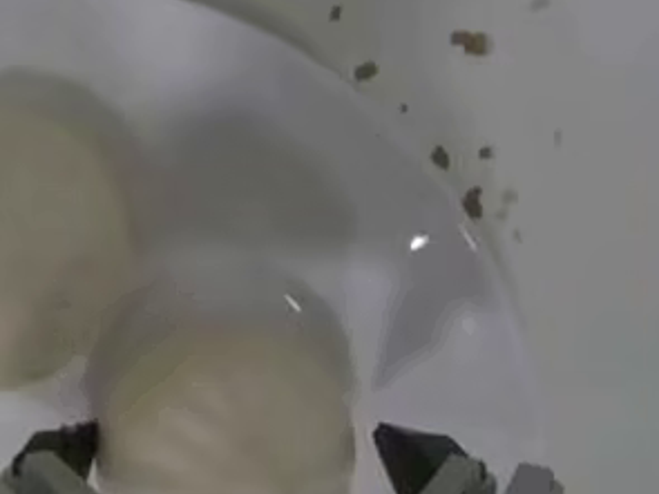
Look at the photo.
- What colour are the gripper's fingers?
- Black and grey
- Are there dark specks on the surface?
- Yes
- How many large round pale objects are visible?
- Two
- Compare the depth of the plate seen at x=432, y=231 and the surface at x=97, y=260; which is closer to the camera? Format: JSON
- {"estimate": "surface at x=97, y=260"}
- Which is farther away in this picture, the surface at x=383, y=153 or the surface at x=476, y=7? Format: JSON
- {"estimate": "surface at x=476, y=7"}
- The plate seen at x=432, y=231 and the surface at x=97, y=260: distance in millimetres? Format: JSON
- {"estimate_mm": 107}
